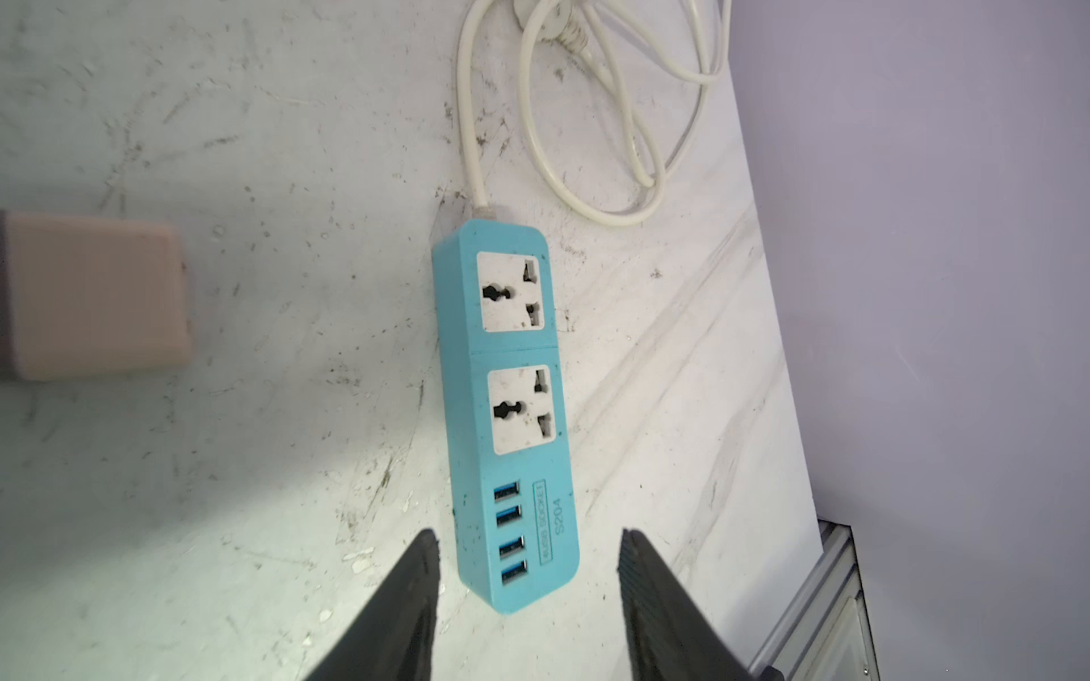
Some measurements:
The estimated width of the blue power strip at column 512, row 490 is 56 mm.
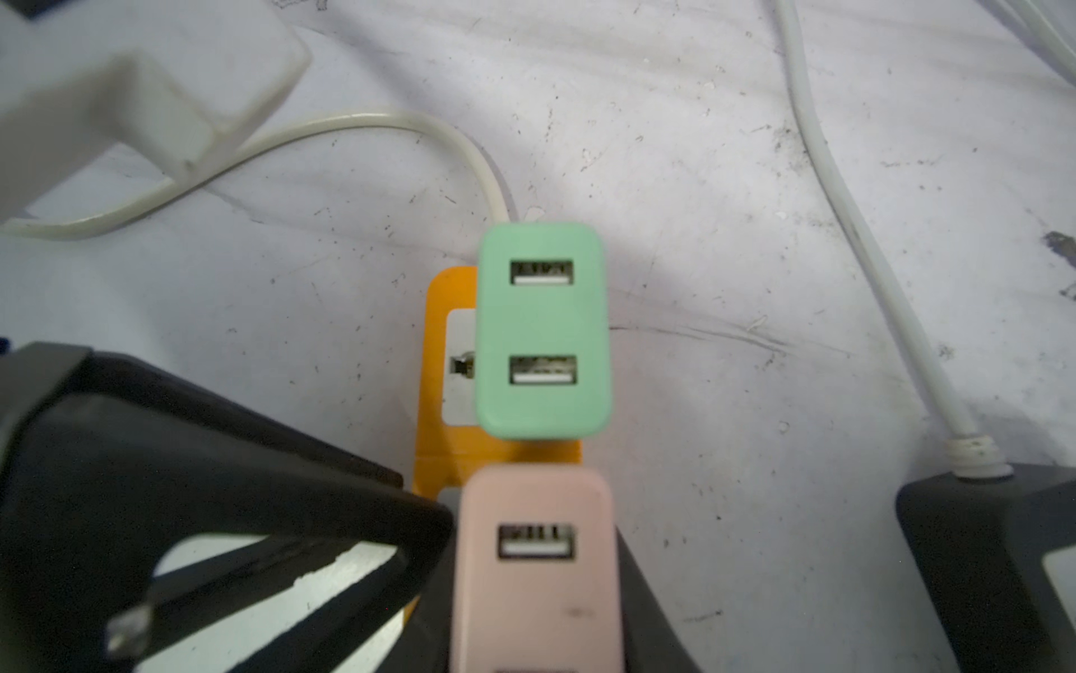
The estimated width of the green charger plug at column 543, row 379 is 25 mm.
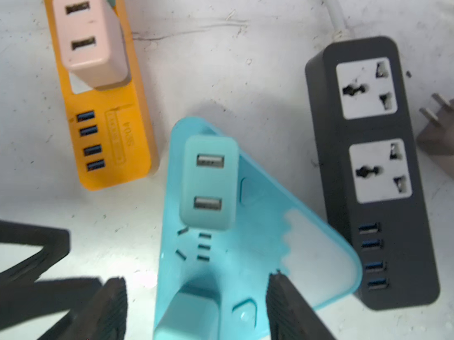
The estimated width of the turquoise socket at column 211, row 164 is 25 mm.
